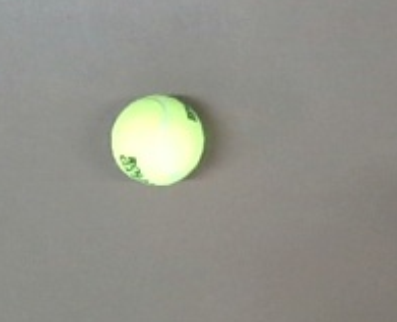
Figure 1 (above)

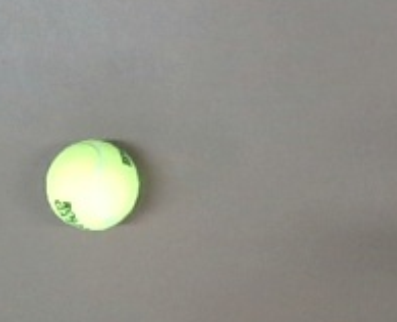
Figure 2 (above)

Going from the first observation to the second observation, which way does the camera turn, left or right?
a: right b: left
a
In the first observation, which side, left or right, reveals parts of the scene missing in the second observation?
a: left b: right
a
